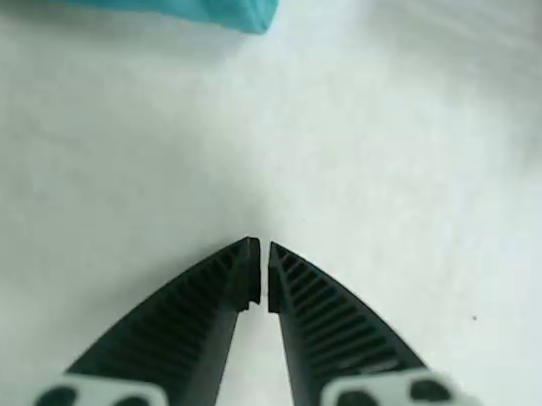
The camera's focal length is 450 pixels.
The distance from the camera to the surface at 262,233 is 12.8 centimetres.
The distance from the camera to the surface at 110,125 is 12.0 centimetres.
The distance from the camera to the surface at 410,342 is 13.6 centimetres.
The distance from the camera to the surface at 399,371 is 8.3 centimetres.
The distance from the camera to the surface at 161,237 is 12.5 centimetres.
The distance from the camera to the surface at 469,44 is 12.9 centimetres.
